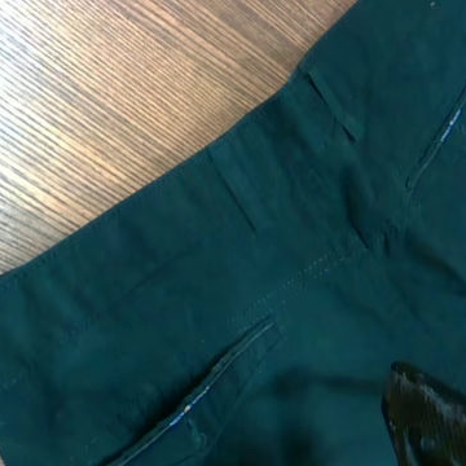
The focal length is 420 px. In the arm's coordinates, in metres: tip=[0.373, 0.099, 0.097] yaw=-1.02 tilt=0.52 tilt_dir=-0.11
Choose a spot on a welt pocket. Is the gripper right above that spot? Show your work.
Welt pocket: pixel (181, 438)
Spot straight below the gripper: (105, 292)
Offset right in the image ≈ 0.038 m
Offset up in the image ≈ -0.077 m
Image right, in the arm's axes = (cos(yaw), sin(yaw)) = (cos(-1.02), sin(-1.02)) = (0.523, -0.852)
Image up, in the arm's axes = (-sin(yaw), cos(yaw)) = (0.852, 0.523)
Move = offset right × image right + offset up × image up = 0.038 × (0.523, -0.852) + (-0.077) × (0.852, 0.523) = (-0.046, -0.073) m
Goal = tip + move = (0.373, 0.099) + (-0.046, -0.073) = (0.327, 0.026) m
Length of the move = √((-0.046)² + (-0.073)²) = 0.086 m
Lined up (within 0.02 m)? 0.086 ≥ 0.02, so no
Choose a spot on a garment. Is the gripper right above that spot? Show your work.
Garment: pixel (366, 237)
Spot straight below the gripper: (105, 292)
Offset right in the image ≈ 0.155 m
Offset up in the image ≈ 0.025 m
Image right, in the arm's axes = (cos(yaw), sin(yaw)) = (cos(-1.02), sin(-1.02)) = (0.523, -0.852)
Image up, in the arm's axes = (-sin(yaw), cos(yaw)) = (0.852, 0.523)
Move = offset right × image right + offset up × image up = 0.155 × (0.523, -0.852) + 0.025 × (0.852, 0.523) = (0.102, -0.119) m
Goal = tip + move = (0.373, 0.099) + (0.102, -0.119) = (0.475, -0.020) m
Length of the move = √(0.102² + (-0.119)²) = 0.157 m
Lined up (within 0.02 m)? 0.157 ≥ 0.02, so no
